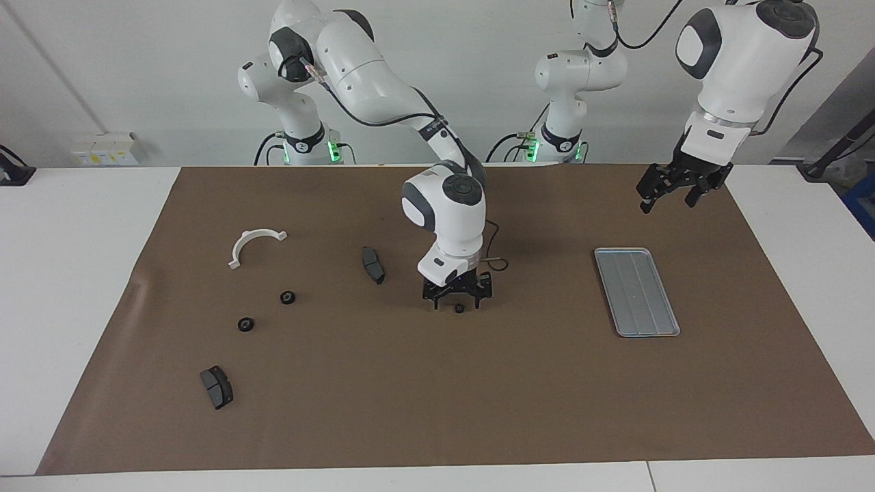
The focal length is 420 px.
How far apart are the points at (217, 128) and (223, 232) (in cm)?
99.7
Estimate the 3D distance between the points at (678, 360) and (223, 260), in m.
1.079
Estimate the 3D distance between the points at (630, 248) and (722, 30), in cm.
60.2
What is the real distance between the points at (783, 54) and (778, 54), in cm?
0.6
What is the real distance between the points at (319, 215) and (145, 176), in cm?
53.7
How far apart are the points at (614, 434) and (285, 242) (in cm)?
86.3
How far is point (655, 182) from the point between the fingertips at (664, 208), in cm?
10.9
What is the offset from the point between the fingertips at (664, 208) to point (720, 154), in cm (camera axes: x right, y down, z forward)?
-3.0, -5.8, -19.6
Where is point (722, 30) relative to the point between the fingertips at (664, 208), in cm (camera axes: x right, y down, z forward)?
-3.4, -22.4, -20.6
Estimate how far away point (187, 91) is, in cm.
169.4
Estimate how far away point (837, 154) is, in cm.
119.9
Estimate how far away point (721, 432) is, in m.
0.827
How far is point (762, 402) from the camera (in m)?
0.864
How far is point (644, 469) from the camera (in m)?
0.783
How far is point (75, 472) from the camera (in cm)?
76.4
